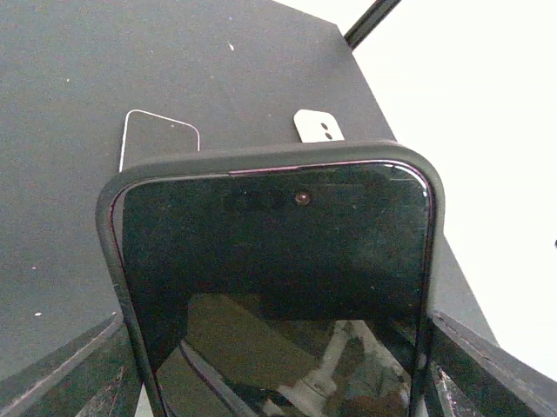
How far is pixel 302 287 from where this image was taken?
80 mm

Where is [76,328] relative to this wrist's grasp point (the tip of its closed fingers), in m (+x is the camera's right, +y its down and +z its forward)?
(-0.141, 0.048, 0.138)

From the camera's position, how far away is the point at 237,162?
70mm

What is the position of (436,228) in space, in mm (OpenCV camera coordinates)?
(34, 4, 73)

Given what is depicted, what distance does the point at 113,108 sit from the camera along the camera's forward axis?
1.056 ft

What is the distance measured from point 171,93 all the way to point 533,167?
0.54 metres

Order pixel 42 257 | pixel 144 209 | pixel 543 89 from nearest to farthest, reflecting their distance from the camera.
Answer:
pixel 144 209 < pixel 42 257 < pixel 543 89

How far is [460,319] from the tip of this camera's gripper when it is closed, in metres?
0.51

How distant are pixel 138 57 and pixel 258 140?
6.22 inches

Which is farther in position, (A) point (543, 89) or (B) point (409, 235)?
(A) point (543, 89)

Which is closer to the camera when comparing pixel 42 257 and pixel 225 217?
pixel 225 217

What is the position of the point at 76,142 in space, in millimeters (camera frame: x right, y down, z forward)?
(-173, -59, 288)

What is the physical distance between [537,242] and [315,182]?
61.9cm

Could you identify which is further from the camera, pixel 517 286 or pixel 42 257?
pixel 517 286

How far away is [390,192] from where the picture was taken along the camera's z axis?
0.231ft

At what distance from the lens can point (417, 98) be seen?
656 mm

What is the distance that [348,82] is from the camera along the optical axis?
616mm

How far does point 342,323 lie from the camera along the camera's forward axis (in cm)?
8.2

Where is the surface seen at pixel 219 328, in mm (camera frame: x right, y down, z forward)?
(-15, 29, 84)

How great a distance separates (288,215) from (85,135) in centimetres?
28.8

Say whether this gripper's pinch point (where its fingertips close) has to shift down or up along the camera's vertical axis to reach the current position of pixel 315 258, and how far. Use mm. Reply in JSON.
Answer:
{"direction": "up", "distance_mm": 22}

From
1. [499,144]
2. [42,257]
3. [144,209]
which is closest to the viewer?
[144,209]

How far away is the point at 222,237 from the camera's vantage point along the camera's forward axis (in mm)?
76

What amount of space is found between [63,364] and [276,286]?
46 millimetres

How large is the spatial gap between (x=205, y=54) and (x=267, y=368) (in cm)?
42.5

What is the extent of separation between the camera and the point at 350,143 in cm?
7.0

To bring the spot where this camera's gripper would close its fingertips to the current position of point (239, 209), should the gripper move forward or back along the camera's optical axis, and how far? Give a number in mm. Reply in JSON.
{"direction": "back", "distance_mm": 23}
